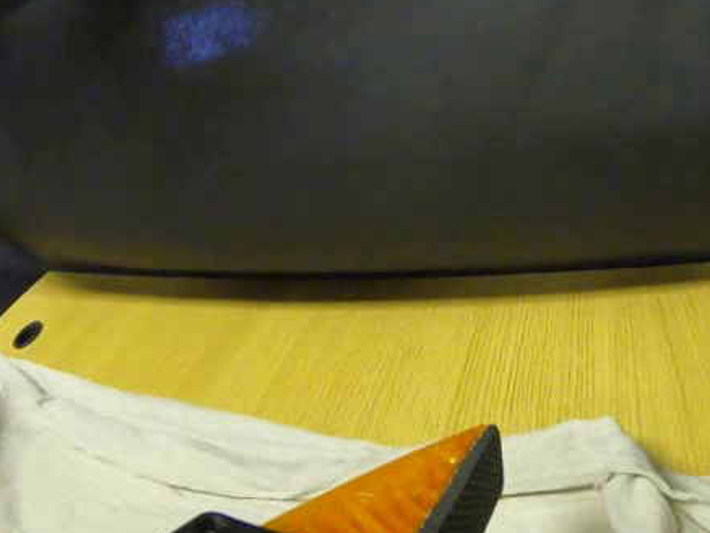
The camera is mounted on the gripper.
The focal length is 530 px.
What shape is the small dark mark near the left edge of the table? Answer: A small oval.
Please report the distance between the lens and the black booth wall located at (590,72). Roughly is fine. Answer: 25 cm
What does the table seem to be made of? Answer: It seems to be made of wood or a wood-look laminate, with a visible grain.
Quick one: the point at (437,429) or the point at (356,125), which is farther out from the camera? Answer: the point at (356,125)
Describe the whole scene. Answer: A yellowish table with a wood grain has a crumpled white cloth lying across its near side. Behind the table is a large, dark, plain surface with a faint blue patch near the top. An orange and black gripper finger reaches in at the bottom of the view.
